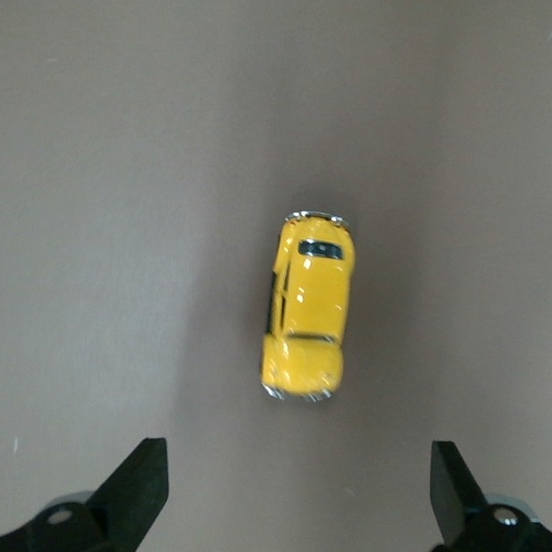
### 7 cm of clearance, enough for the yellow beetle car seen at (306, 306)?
yes

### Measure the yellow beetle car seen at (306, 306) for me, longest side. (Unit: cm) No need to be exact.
about 10 cm

